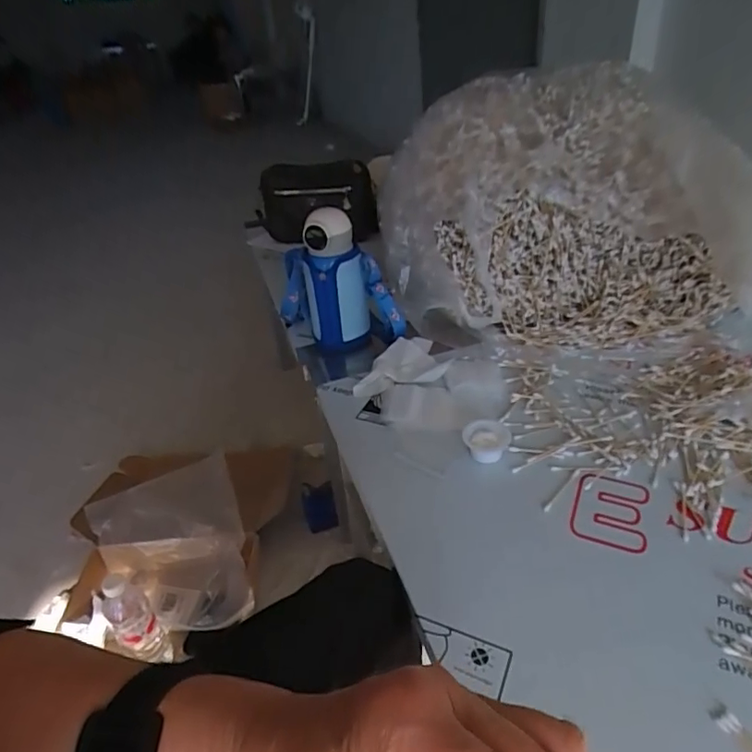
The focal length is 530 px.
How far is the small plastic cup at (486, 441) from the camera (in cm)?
63.3
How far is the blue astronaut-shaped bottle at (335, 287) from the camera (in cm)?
81.2
